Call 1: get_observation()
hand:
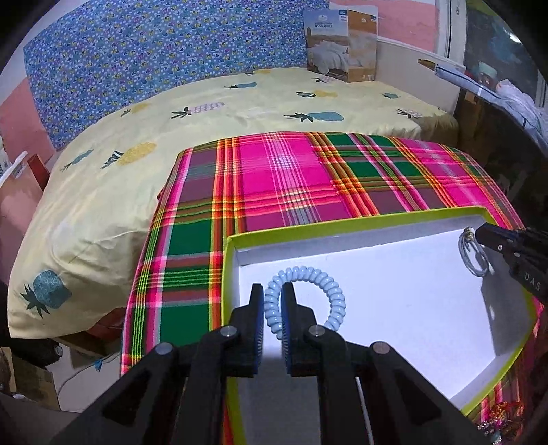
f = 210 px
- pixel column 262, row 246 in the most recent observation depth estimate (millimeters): 142
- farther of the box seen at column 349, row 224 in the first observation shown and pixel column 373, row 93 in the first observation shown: pixel column 373, row 93 in the first observation shown
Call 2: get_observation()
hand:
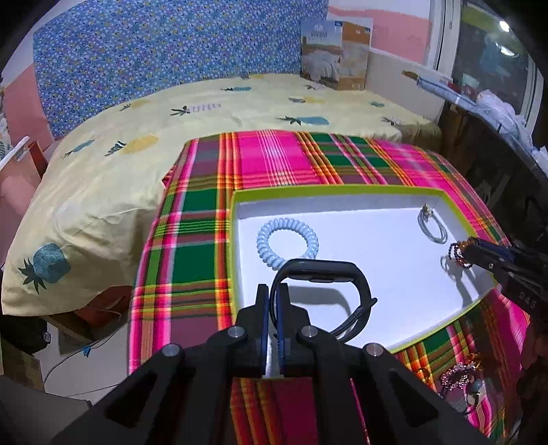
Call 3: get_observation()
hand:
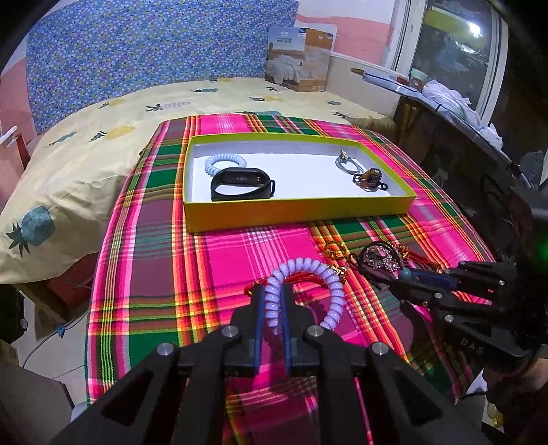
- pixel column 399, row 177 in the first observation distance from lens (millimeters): 222
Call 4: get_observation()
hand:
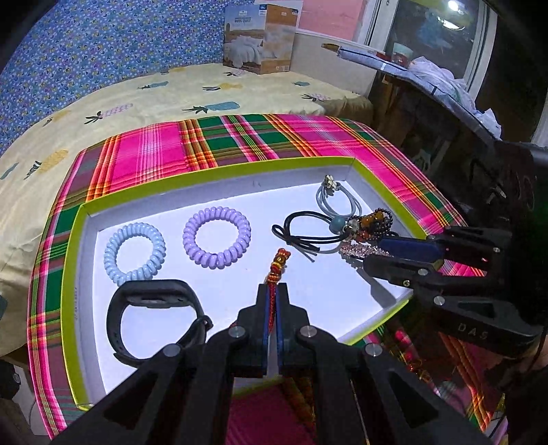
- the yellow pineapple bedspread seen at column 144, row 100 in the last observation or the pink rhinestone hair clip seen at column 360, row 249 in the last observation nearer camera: pink rhinestone hair clip
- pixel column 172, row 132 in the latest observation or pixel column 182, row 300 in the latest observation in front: pixel column 182, row 300 in the latest observation
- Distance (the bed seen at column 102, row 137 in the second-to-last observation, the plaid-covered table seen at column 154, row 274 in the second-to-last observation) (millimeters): 649
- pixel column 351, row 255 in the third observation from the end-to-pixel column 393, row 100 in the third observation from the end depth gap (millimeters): 842
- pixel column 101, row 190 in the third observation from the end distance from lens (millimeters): 331
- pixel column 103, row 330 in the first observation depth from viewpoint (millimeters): 462
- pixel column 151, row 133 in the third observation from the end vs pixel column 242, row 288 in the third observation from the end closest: pixel column 242, row 288 in the third observation from the end
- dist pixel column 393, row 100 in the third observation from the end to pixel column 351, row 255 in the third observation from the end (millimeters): 1457
